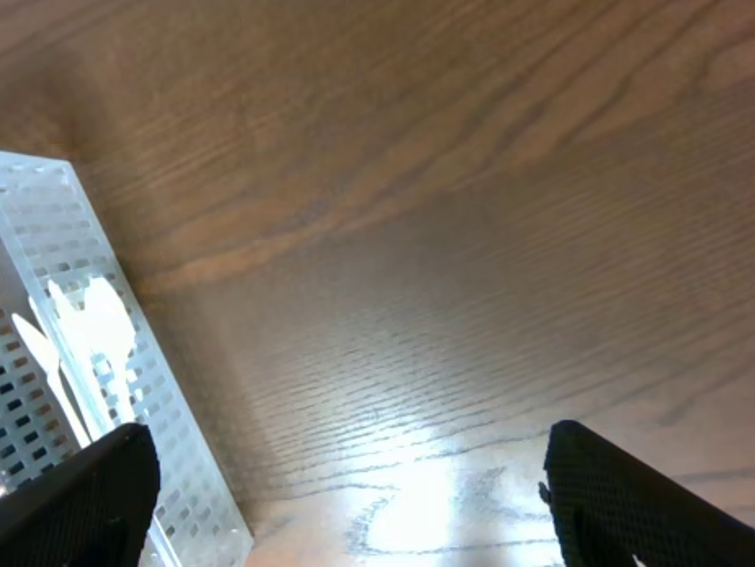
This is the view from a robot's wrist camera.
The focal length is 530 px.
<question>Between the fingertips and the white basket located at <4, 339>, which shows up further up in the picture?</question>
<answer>the white basket located at <4, 339></answer>
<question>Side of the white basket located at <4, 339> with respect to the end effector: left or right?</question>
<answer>left</answer>
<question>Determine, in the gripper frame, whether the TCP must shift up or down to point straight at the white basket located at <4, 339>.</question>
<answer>down</answer>
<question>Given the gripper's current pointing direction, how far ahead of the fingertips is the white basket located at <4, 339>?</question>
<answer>approximately 10.4 inches</answer>
